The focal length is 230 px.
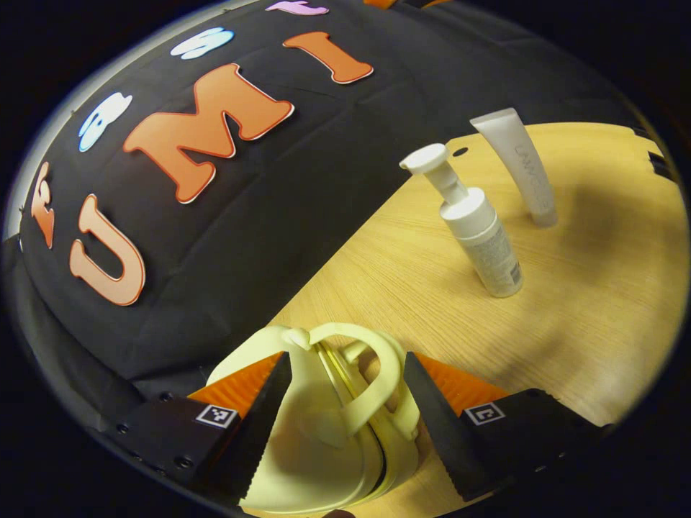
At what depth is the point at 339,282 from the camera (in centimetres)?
58.0

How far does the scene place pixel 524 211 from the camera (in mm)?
283

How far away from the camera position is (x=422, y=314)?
12.34 inches

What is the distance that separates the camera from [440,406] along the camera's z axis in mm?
75

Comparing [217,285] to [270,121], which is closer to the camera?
[270,121]

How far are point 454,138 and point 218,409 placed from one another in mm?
987

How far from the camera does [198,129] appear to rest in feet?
1.363

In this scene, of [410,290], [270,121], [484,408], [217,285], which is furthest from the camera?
[217,285]

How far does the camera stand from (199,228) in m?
0.532

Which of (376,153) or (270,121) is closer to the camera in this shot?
(270,121)

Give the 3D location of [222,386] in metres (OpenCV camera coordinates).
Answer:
(-0.063, 0.073, 0.088)

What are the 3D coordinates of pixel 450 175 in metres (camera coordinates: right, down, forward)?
(0.082, -0.075, 0.156)

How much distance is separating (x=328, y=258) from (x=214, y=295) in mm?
384

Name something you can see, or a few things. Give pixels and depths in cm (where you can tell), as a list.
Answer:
- table (606, 288)
- white tube (522, 168): 19.2 cm
- white pump bottle (479, 231): 17.3 cm
- suitcase (324, 431)

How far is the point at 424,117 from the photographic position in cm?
62.7

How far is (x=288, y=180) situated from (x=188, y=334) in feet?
2.191

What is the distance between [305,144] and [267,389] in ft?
2.072

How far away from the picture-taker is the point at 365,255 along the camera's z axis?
22.89 inches
